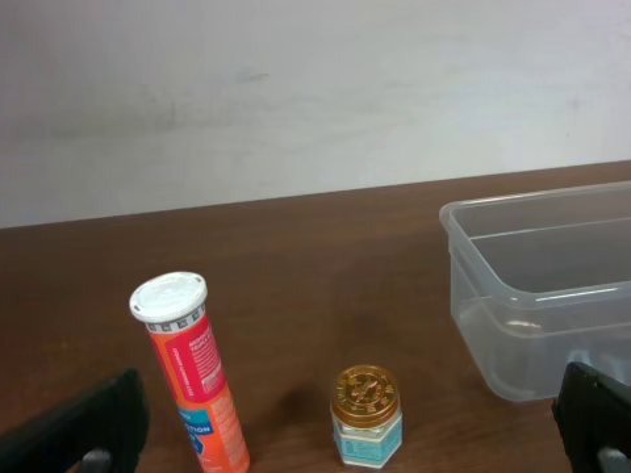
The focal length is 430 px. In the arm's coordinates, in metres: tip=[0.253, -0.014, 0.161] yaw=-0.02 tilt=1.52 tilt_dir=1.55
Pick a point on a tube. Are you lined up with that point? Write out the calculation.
Tube: pixel (191, 375)
Going straight down, the gripper lands: below the image
Error right in the image ≈ -0.084 m
Error up in the image ≈ 0.082 m
Image right, in the arm's axes = (cos(yaw), sin(yaw)) = (cos(-0.02), sin(-0.02)) = (1.000, -0.020)
Image up, in the arm's axes = (-sin(yaw), cos(yaw)) = (0.020, 1.000)
Move = error right × image right + error up × image up = -0.084 × (1.000, -0.020) + 0.082 × (0.020, 1.000) = (-0.082, 0.084) m
New position = tip + move = (0.253, -0.014) + (-0.082, 0.084) = (0.171, 0.070) m
Distance to move = √((-0.082)² + 0.084²) = 0.117 m
Lined up (within 0.02 m)? 0.117 ≥ 0.02, so no
